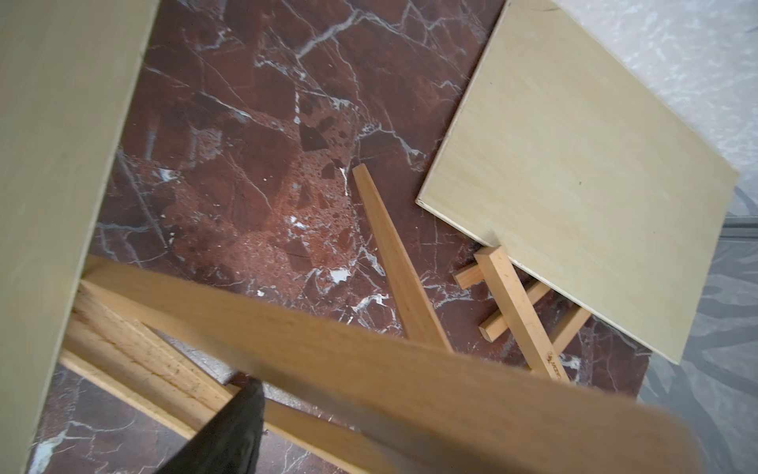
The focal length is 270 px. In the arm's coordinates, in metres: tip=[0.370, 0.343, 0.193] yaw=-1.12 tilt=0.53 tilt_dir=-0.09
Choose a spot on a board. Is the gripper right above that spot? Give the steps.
Board: pixel (572, 175)
Going straight down, the gripper lands at: (319, 288)
Offset right in the picture ≈ 0.313 m
Offset up in the picture ≈ 0.125 m
Picture right, in the arm's axes = (cos(yaw), sin(yaw)) = (cos(-1.12), sin(-1.12)) = (0.436, -0.900)
Picture up, in the arm's axes = (-sin(yaw), cos(yaw)) = (0.900, 0.436)
Move = offset right × picture right + offset up × picture up = 0.313 × (0.436, -0.900) + 0.125 × (0.900, 0.436) = (0.249, -0.227) m
New position = tip + move = (0.370, 0.343) + (0.249, -0.227) = (0.619, 0.116) m
Distance to move = √(0.249² + (-0.227)²) = 0.337 m
Lined up (within 0.02 m)? 0.337 ≥ 0.02, so no
